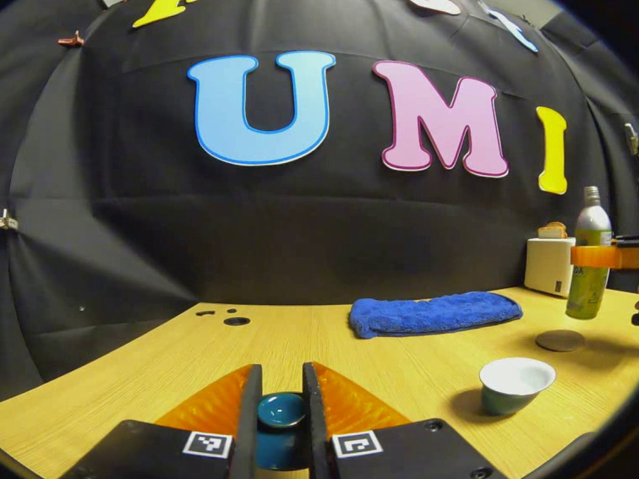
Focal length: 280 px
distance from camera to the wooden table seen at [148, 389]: 0.213 m
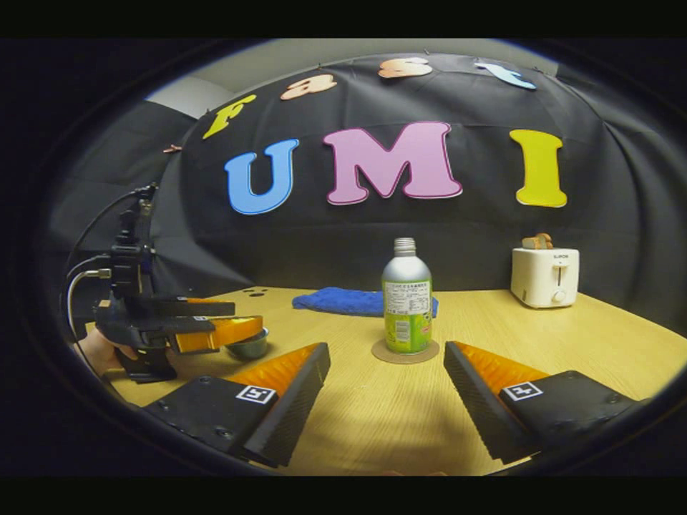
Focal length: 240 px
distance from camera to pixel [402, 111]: 0.508 m
